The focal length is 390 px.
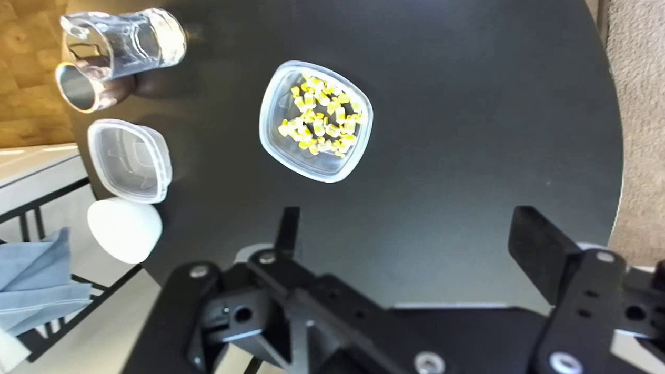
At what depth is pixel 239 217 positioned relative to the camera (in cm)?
83.0

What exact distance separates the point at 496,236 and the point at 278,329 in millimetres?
597

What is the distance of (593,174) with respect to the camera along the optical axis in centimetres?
54.2

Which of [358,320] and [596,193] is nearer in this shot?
[358,320]

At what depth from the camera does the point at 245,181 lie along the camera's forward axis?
77.8 centimetres

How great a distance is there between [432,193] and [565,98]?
0.23m

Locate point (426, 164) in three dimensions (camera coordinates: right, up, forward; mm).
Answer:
(153, 37, 624)

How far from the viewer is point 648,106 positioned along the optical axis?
1.17 meters

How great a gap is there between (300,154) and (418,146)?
208mm

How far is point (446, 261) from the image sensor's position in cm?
69.2

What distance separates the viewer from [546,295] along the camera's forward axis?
0.14 m

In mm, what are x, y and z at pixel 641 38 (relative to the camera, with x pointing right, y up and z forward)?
(890, 429, 1107)

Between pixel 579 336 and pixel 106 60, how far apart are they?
0.72 meters

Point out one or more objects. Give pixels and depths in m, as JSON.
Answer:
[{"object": "container", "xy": [276, 139], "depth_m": 0.685}]

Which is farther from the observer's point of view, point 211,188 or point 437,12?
point 211,188

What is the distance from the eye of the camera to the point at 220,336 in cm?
11.3

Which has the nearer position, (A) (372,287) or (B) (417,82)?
(B) (417,82)

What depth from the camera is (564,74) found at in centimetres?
49.9
